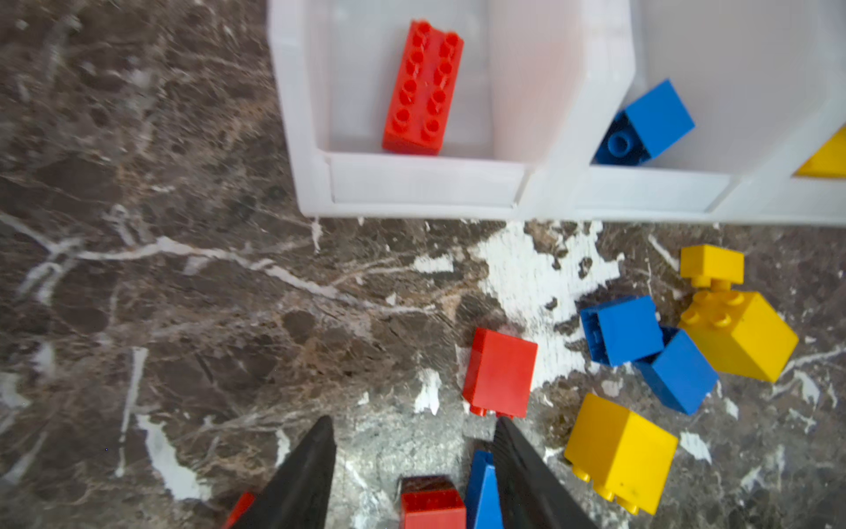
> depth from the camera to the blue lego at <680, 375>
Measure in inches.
7.1 in
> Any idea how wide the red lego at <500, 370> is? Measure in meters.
0.035 m
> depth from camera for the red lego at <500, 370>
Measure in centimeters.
16.1 cm
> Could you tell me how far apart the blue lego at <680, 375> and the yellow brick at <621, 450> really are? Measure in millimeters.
67 mm
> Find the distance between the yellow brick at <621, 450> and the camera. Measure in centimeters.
15.2 cm
